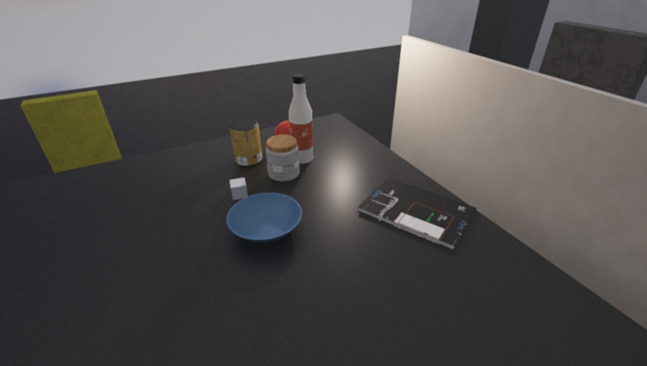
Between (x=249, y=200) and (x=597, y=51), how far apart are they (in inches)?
93.10

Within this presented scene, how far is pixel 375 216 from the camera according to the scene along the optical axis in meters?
0.768

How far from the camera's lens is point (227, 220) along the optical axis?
27.79 inches

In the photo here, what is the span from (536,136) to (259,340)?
812mm

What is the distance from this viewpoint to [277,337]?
1.756 ft

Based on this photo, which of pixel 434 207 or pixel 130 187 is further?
pixel 130 187

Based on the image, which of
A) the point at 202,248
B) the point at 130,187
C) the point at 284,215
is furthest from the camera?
the point at 130,187

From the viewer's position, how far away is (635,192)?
2.406 ft

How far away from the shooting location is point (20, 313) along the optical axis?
57.4cm

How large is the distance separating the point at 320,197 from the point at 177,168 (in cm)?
40.5

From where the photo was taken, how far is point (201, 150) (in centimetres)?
102.9

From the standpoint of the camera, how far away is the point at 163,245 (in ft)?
2.306

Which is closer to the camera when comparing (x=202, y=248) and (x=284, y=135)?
(x=202, y=248)

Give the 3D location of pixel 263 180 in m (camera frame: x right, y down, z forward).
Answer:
(-0.151, -0.007, 0.896)

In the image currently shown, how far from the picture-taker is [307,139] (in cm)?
92.9

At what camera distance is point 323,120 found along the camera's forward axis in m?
1.200

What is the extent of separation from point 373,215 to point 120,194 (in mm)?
601

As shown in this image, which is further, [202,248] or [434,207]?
[434,207]

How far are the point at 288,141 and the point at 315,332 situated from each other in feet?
1.522

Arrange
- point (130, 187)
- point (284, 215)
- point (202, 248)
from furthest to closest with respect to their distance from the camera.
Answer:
point (130, 187) > point (284, 215) > point (202, 248)

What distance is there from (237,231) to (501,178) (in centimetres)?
76.2

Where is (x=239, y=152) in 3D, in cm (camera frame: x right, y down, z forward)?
(-22.1, -8.1, 92.9)

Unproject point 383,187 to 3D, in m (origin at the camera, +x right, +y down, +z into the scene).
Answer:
(0.143, 0.012, 0.845)
